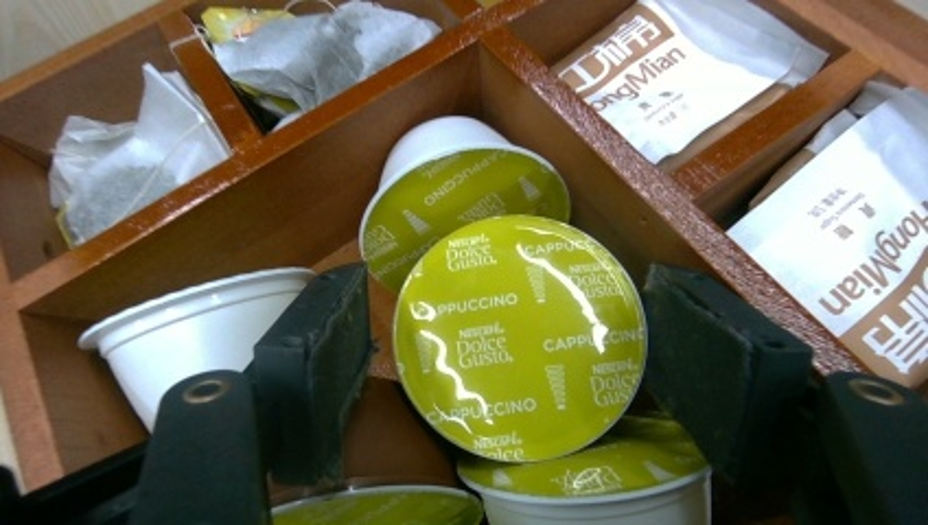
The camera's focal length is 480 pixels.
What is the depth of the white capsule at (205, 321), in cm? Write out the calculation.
Actual size ≈ 4.4 cm
Opposite edges: (116, 382), (286, 267)
Size in pixels = √((286 − 116)² + (382 − 267)²) = 205 px
Distance from the camera = focal length × actual size / size in pixels = 480 × 4.4 / 205 = 10.3 cm
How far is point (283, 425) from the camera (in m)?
0.063
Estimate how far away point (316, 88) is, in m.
0.122
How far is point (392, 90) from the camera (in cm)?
11.3
